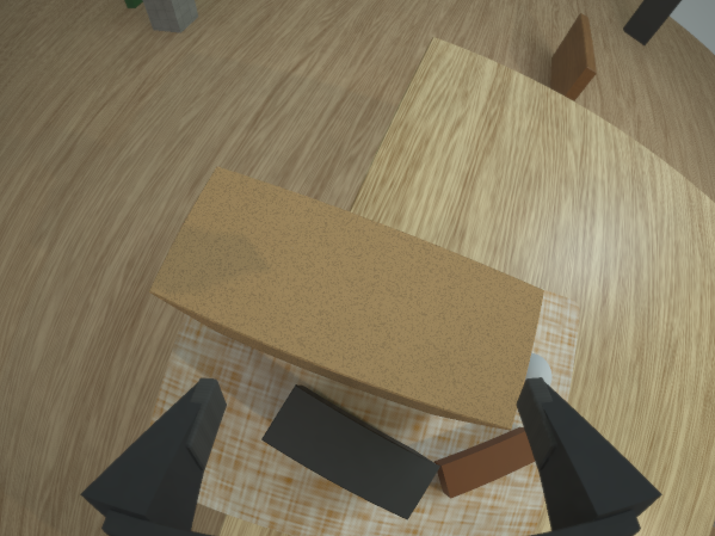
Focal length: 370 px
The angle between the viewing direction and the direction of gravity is 19°.
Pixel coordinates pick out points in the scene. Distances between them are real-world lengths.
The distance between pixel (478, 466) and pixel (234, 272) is 233 millimetres.
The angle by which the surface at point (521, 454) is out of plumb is 90°.
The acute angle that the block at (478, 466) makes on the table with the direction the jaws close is 16°.
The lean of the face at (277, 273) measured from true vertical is 90°.
